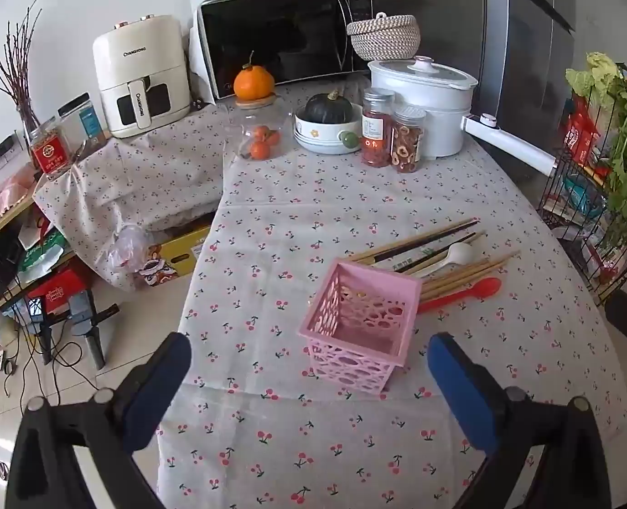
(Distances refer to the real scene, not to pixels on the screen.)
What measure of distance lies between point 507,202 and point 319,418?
1.562 ft

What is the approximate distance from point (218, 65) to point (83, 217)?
50.2 centimetres

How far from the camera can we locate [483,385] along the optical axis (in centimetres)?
7.0

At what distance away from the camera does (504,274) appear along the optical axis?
0.322 metres

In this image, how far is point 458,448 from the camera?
186 millimetres

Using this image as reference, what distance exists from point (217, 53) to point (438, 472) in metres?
0.762

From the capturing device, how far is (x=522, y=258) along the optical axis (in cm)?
33.7

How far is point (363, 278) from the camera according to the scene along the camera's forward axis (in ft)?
0.757

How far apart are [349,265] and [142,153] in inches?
23.57

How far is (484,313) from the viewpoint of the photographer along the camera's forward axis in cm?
28.6

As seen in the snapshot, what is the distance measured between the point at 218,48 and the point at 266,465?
702 millimetres

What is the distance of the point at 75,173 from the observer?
1.551 ft

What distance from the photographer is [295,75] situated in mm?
596

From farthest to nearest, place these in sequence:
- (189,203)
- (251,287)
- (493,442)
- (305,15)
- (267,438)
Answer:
(189,203) > (305,15) > (251,287) > (267,438) > (493,442)

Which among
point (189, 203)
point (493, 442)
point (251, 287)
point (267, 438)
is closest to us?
point (493, 442)

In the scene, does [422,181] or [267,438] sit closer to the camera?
[267,438]

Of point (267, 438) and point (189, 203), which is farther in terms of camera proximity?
point (189, 203)

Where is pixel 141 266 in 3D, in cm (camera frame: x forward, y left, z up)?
(59.9, 42.3, -3.0)

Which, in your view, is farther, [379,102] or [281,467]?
[379,102]

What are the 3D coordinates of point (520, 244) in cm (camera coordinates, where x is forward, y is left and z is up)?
(35.6, -32.7, 1.6)

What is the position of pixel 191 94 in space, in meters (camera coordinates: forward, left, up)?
(0.586, 0.311, 0.413)

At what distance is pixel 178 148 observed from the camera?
0.600m

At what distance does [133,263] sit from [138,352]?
237 mm
